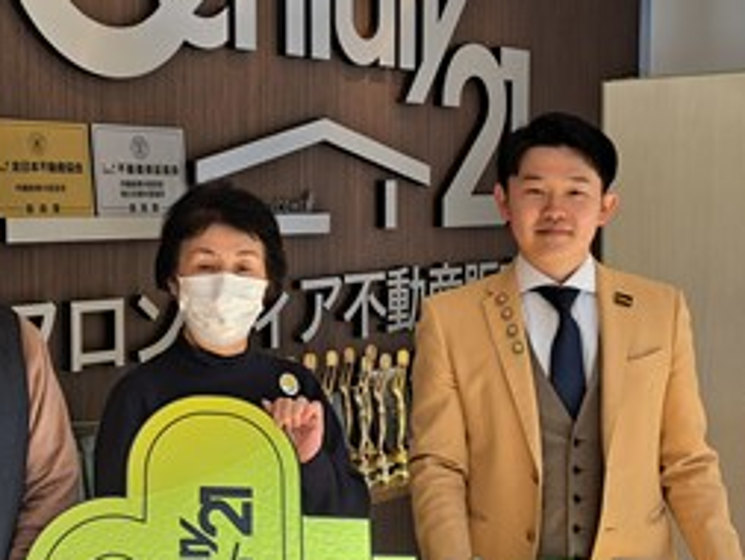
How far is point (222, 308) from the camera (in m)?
1.902
